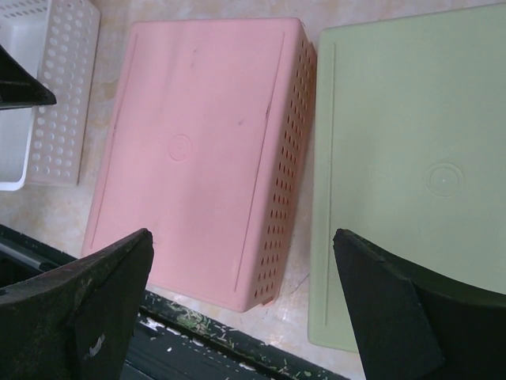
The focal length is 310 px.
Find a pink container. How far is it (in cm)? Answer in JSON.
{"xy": [198, 151], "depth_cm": 29.0}
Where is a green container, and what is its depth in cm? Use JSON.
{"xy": [411, 158], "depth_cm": 23.3}
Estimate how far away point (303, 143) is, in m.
0.337
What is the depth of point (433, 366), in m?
0.072
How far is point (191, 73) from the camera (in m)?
0.302
